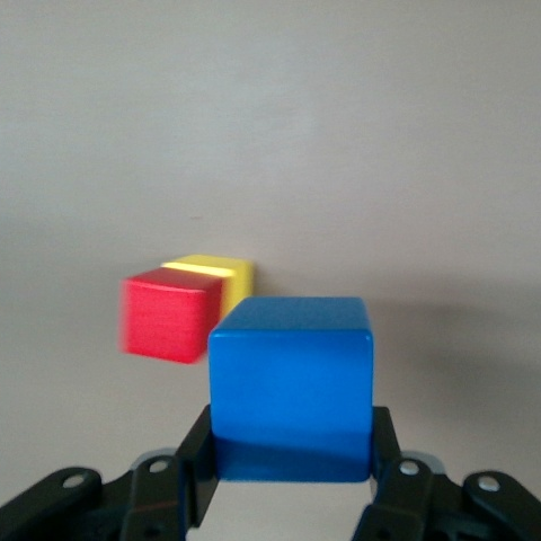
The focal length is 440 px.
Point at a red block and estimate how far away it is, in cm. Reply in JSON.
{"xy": [171, 307], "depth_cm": 26.1}
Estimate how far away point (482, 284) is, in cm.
33.2
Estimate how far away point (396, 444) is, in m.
0.13
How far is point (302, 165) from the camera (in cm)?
33.3
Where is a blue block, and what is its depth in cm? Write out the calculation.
Pixel: (289, 357)
Edge pixels: (211, 389), (372, 389)
Size in pixels = 372 − 211 = 161 px
Physical size ≈ 4.7 cm
Distance from the camera = focal length × physical size / size in pixels = 440 × 4.7 / 161 = 12.8 cm
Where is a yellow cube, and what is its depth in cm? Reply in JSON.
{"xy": [237, 271], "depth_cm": 32.3}
